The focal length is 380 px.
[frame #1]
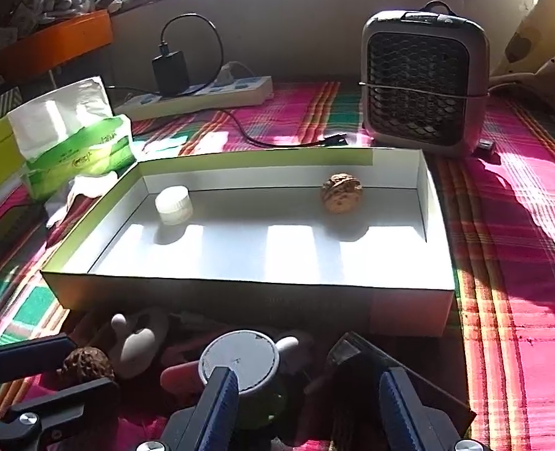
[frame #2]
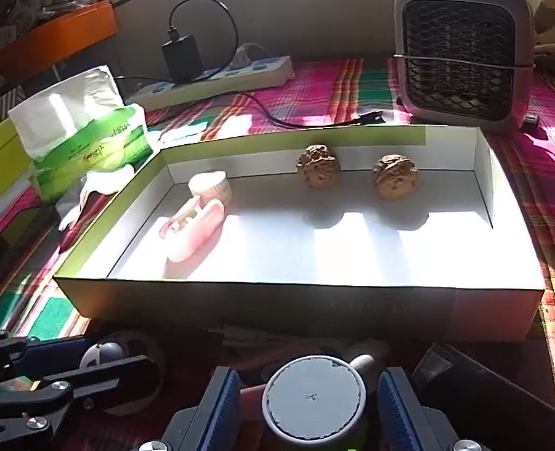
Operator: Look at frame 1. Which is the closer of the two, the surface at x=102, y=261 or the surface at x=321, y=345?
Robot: The surface at x=321, y=345 is closest.
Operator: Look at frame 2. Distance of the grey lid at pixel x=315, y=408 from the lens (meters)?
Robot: I'd estimate 0.109 m.
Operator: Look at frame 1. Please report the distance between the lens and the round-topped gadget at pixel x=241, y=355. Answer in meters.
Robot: I'd estimate 0.149 m.
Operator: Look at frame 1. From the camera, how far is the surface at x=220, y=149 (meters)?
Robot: Estimated at 0.396 m.
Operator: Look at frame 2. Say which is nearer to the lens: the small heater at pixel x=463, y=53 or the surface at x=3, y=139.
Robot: I'd say the small heater at pixel x=463, y=53.
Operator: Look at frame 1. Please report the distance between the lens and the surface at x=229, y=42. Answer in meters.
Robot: Depth: 0.655 m.
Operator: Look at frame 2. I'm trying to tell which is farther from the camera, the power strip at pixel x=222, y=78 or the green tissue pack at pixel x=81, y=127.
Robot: My answer is the power strip.
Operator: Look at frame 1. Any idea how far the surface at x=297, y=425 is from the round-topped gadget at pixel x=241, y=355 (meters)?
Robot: It comes to 0.041 m.
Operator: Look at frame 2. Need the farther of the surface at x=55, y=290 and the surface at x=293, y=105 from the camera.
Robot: The surface at x=293, y=105 is deeper.
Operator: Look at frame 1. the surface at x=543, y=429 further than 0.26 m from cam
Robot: no
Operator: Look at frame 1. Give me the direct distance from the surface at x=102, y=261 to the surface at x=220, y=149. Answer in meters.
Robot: approx 0.181 m
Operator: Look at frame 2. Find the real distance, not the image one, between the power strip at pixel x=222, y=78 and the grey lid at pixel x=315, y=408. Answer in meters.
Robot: 0.473 m
